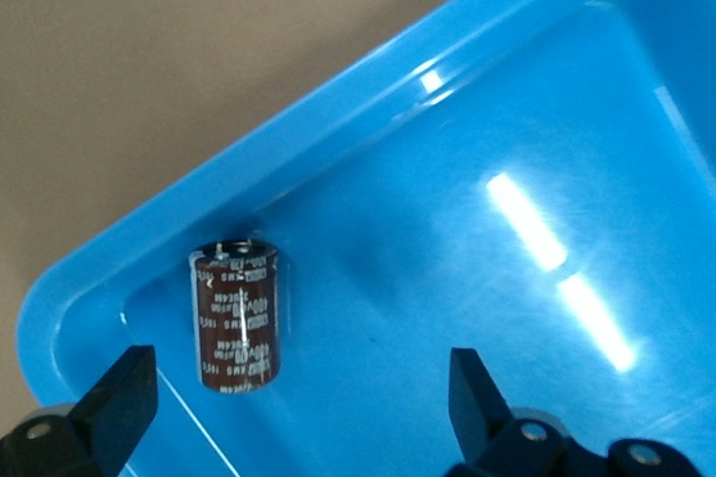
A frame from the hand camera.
Q1. Please work out how wide the electrolytic capacitor near x=234, y=316 is.
A1. 2.7cm

Q2. How far does the electrolytic capacitor near x=234, y=316 lie from the point of view of this shot?
A2. 16.3cm

Q3. How long is the electrolytic capacitor near x=234, y=316 in reality?
A3. 5.1cm

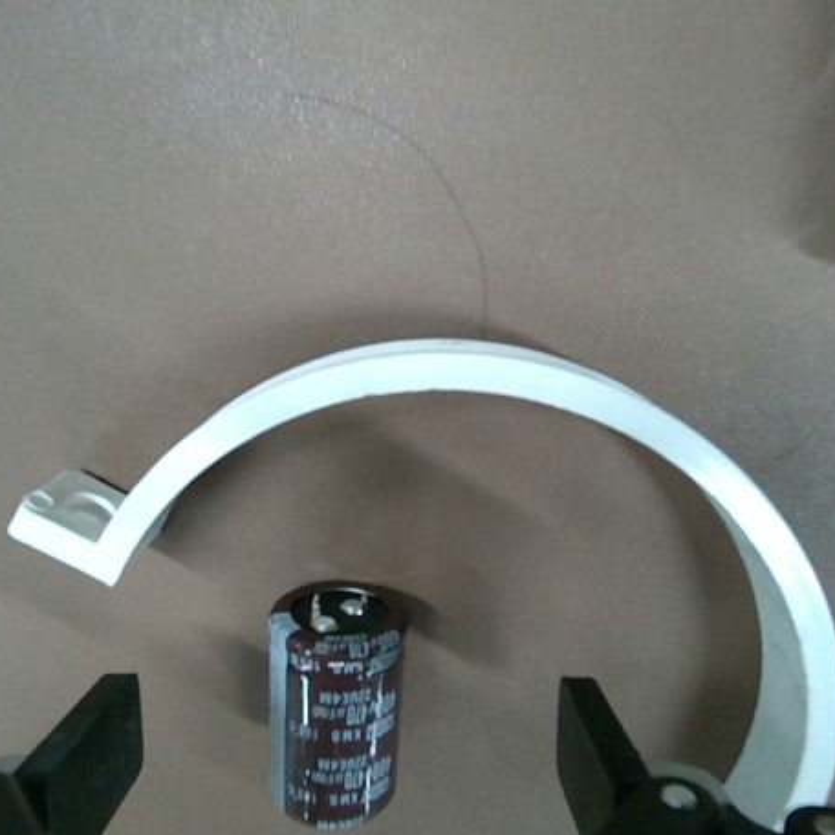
Q4. Please work out how wide the dark brown electrolytic capacitor near x=339, y=707 is.
A4. 2.8cm

Q5. How far does the dark brown electrolytic capacitor near x=339, y=707 lie from the point of view of this shot?
A5. 14.7cm

Q6. How long is the dark brown electrolytic capacitor near x=339, y=707 in reality?
A6. 5.3cm

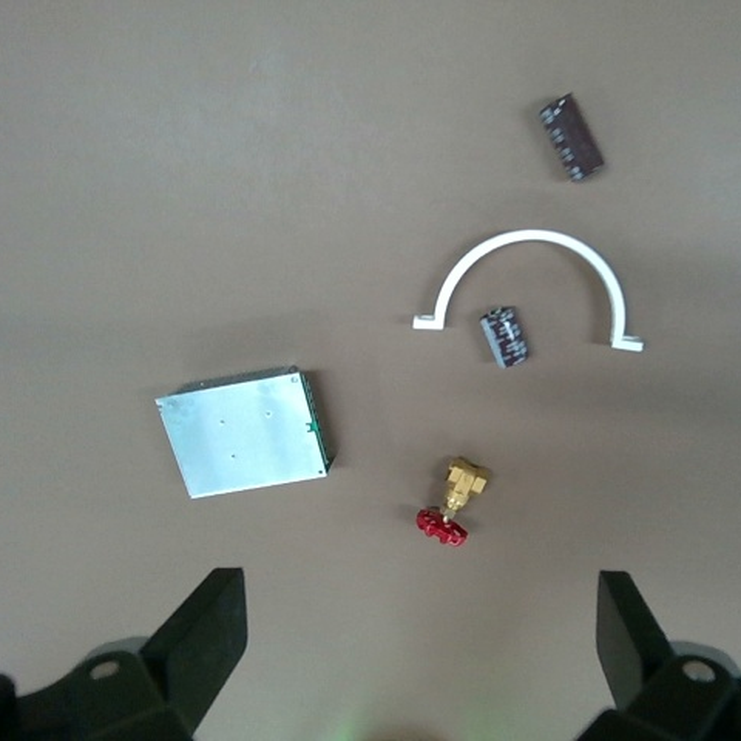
Q7. Please work out how wide the dark cylindrical electrolytic capacitor near x=571, y=138 is.
A7. 3.0cm

Q8. How far does the dark cylindrical electrolytic capacitor near x=571, y=138 lie from the point of view of this shot?
A8. 46.6cm

Q9. How long is the dark cylindrical electrolytic capacitor near x=571, y=138 in reality?
A9. 6.2cm

